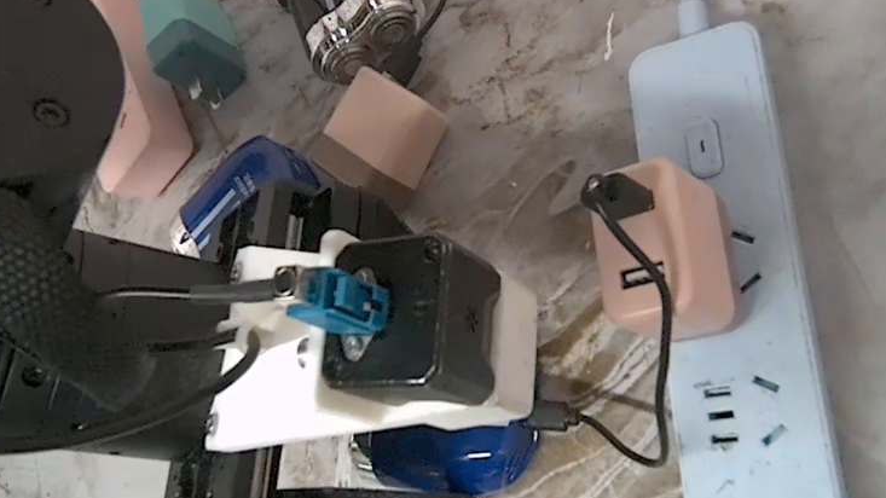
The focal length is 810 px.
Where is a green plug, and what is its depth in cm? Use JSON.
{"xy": [191, 40], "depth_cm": 37.7}
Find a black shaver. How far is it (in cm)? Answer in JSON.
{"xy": [352, 3], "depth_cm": 33.6}
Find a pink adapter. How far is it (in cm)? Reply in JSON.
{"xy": [698, 276], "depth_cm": 21.3}
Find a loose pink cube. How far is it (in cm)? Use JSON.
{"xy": [383, 132], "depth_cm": 32.5}
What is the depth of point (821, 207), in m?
0.266
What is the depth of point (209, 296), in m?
0.209
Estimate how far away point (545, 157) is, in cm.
31.8
